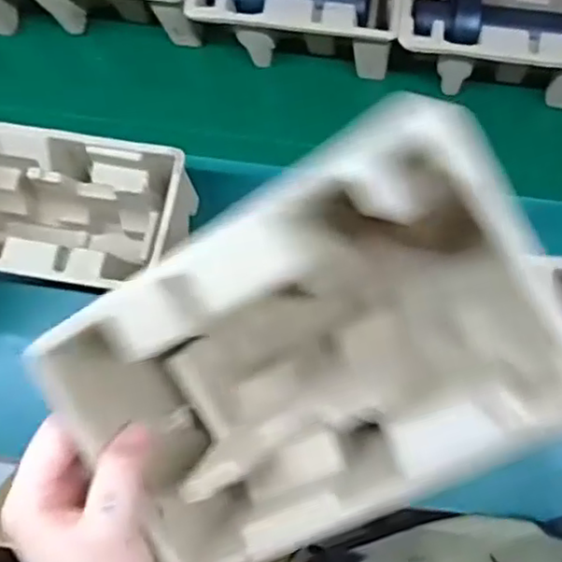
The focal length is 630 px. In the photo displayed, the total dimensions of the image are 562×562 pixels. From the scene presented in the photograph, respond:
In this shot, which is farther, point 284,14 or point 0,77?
point 0,77

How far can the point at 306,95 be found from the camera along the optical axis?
786mm

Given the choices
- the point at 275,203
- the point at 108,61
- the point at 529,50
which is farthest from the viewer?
the point at 108,61

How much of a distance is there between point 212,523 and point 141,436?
0.067 m

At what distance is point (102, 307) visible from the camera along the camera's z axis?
0.986 feet

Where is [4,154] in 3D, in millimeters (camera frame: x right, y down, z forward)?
(-256, -122, 654)

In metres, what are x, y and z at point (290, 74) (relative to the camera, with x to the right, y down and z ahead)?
(0.017, -0.254, 0.777)

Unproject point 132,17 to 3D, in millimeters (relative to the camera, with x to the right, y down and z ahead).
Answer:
(-167, -311, 778)

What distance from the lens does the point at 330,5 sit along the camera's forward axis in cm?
64.7

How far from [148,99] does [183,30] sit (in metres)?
0.114

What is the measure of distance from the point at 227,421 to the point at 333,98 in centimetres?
52.8

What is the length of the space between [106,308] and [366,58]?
501mm

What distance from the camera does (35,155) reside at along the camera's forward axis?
0.648 m

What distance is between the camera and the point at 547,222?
739mm

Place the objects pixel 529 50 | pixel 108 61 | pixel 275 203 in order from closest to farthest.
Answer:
pixel 275 203, pixel 529 50, pixel 108 61

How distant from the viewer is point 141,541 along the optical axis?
0.315 meters

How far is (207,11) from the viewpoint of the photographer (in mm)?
669

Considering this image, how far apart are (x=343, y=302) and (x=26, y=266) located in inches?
14.14

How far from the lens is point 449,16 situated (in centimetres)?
64.0

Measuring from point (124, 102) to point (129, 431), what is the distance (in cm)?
61.0

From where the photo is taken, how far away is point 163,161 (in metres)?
0.651

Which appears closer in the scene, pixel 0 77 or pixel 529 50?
pixel 529 50

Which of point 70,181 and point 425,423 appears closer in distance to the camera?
point 425,423
